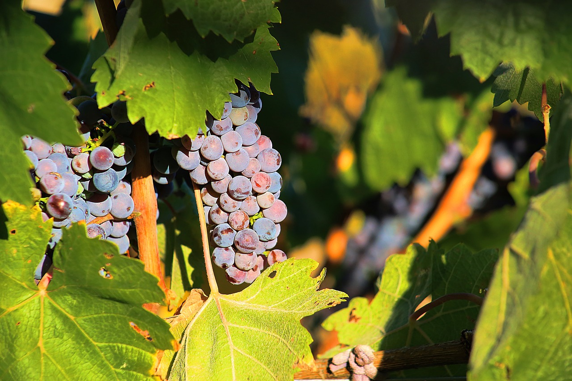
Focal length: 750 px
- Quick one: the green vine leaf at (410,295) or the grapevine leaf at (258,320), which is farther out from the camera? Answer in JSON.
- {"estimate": "green vine leaf"}
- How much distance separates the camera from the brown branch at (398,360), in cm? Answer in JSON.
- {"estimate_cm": 44.9}
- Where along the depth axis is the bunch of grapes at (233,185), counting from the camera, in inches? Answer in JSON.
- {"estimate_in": 17.3}
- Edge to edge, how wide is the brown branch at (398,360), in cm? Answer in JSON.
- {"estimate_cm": 1.1}
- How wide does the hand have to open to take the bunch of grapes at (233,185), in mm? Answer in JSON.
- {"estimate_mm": 73}
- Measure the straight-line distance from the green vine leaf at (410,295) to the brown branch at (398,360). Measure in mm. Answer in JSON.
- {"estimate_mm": 65}
